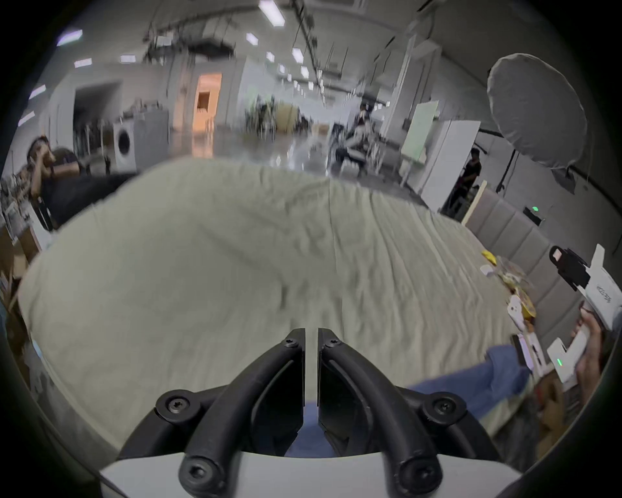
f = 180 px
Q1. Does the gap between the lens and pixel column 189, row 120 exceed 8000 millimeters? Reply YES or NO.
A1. NO

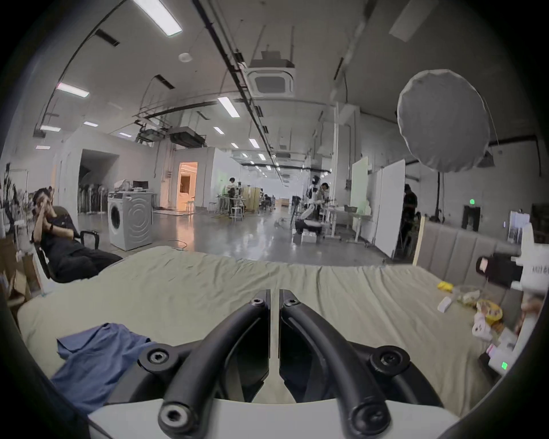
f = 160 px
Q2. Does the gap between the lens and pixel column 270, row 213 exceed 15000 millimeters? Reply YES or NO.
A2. NO

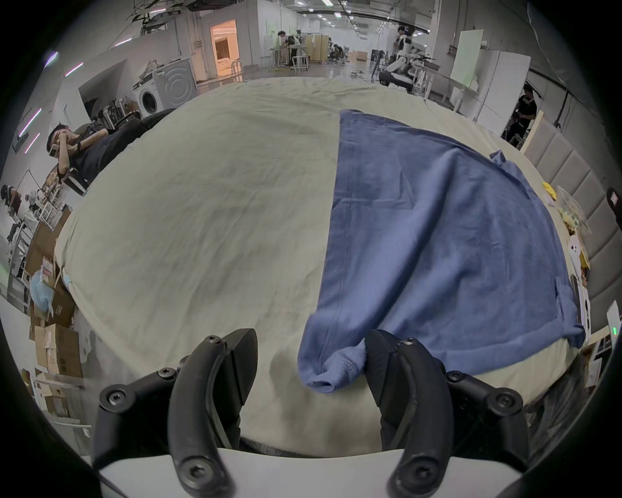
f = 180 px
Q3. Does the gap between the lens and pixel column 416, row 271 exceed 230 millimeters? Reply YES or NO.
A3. NO

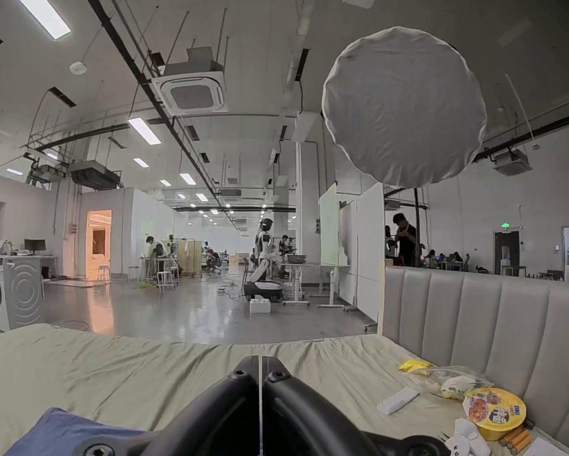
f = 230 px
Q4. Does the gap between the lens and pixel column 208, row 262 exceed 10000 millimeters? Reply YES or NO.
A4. NO

